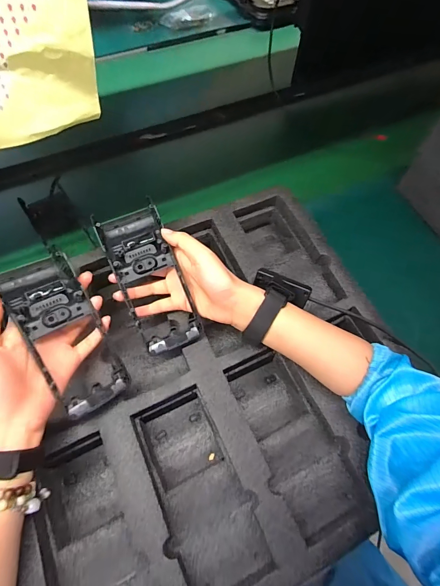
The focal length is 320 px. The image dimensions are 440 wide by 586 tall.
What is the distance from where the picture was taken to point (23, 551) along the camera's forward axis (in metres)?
0.300

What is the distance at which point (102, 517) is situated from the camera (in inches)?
14.62

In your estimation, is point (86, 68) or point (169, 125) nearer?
point (86, 68)

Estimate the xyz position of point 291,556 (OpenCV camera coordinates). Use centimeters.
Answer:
(6.9, 25.2, 30.8)

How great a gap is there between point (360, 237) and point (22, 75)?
609 mm

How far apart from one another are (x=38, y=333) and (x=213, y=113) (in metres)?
0.630

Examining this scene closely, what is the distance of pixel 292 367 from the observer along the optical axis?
0.398 metres

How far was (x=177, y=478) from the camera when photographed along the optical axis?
1.286ft

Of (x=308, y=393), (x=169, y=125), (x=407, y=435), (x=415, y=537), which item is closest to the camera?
(x=415, y=537)

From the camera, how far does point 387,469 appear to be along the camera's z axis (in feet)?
1.025

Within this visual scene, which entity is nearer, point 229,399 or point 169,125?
point 229,399

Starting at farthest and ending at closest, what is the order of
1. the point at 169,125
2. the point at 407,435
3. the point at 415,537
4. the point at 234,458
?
1. the point at 169,125
2. the point at 234,458
3. the point at 407,435
4. the point at 415,537

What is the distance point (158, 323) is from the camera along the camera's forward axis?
43.0 centimetres

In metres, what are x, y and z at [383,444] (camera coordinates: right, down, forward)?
(0.162, 0.150, 0.319)

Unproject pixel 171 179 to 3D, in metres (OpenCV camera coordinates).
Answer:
(-0.119, -0.279, 0.788)

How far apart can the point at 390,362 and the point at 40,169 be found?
695 mm

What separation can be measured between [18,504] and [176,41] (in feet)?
3.402

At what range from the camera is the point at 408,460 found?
0.964ft

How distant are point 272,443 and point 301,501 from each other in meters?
0.064

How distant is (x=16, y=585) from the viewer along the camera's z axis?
0.286 m

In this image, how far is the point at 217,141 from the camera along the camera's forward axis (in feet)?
2.529

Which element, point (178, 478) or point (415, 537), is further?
point (178, 478)

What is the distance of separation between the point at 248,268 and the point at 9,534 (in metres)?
0.364
